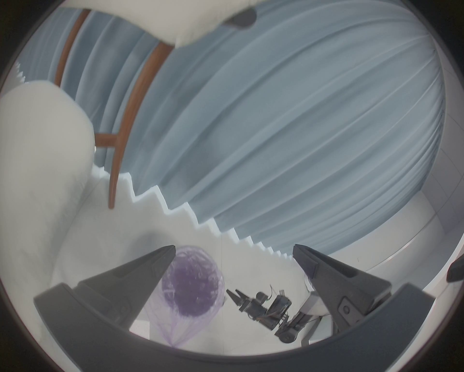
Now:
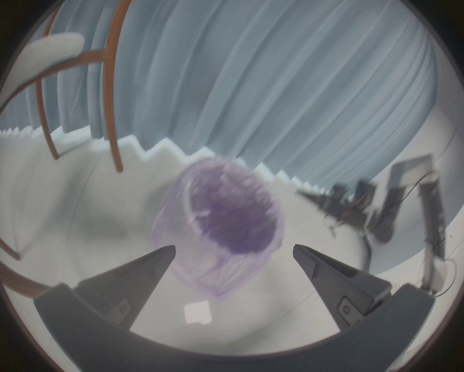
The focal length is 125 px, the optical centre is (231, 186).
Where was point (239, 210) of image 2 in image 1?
[195, 278]
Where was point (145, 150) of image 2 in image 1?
[136, 194]
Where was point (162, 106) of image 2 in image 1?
[161, 169]
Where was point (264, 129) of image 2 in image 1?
[240, 207]
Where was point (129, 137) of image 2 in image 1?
[126, 174]
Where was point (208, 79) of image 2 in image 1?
[204, 167]
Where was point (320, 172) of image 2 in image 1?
[284, 242]
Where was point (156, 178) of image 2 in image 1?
[139, 224]
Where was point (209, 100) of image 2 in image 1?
[199, 183]
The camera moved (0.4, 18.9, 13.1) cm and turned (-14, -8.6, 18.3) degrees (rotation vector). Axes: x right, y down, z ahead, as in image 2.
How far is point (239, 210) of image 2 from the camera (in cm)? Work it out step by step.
Same point in image 1: (195, 278)
Lens distortion: too large to triangulate
Depth ≈ 35.2 cm
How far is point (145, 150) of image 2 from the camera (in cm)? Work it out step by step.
Same point in image 1: (136, 194)
Lens distortion: too large to triangulate
Depth ≈ 45.4 cm
